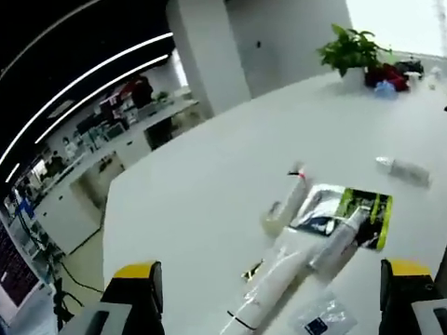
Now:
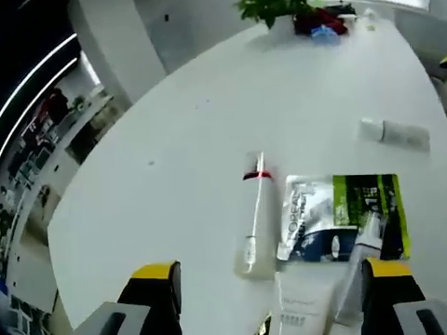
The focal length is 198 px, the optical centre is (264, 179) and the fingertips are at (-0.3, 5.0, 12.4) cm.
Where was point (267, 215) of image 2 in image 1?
[293, 200]
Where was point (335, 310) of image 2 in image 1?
[309, 261]
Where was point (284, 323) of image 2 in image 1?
[272, 258]
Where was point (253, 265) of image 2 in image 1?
[272, 219]
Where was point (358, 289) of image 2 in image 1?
[331, 255]
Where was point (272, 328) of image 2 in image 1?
[264, 261]
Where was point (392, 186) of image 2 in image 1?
[386, 203]
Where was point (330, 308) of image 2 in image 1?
[305, 259]
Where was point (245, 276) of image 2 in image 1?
[265, 228]
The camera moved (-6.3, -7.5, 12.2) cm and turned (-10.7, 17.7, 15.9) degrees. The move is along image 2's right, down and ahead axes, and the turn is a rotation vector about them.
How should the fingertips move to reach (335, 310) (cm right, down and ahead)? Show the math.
In image 1: (309, 261)
Lens distortion: too large to triangulate
Estimated depth ≈ 14.6 cm
Right of the camera ≈ 6.6 cm
Down from the camera ≈ 12.2 cm
From the fingertips = (right, down, depth) - fingertips = (6.6, 12.2, 14.6) - (-0.3, 5.0, 12.4) = (6.9, 7.2, 2.2) cm
Would closing now pinch that exact spot? no
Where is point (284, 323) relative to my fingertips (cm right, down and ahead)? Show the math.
In image 1: (272, 258)
Lens distortion: too large to triangulate
Estimated depth ≈ 14.6 cm
Right of the camera ≈ 1.8 cm
Down from the camera ≈ 13.3 cm
From the fingertips = (right, down, depth) - fingertips = (1.8, 13.3, 14.6) - (-0.3, 5.0, 12.4) = (2.1, 8.3, 2.2) cm
Would closing now pinch that exact spot? no
